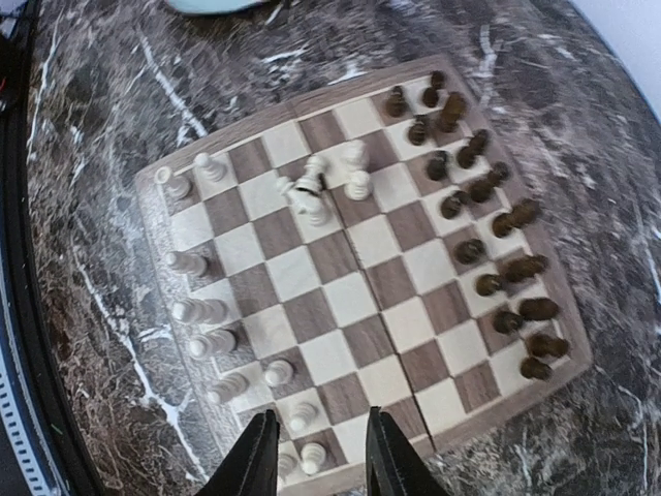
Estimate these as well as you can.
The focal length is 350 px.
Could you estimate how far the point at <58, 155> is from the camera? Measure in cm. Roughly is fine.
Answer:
About 30 cm.
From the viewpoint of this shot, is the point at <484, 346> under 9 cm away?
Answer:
No
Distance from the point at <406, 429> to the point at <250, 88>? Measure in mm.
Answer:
approx 307 mm
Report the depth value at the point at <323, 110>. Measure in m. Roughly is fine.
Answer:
The point at <323, 110> sits about 0.26 m away.
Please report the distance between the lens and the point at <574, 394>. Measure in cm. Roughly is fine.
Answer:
The camera is 23 cm from the point at <574, 394>.
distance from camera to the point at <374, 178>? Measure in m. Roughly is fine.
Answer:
Roughly 0.25 m.
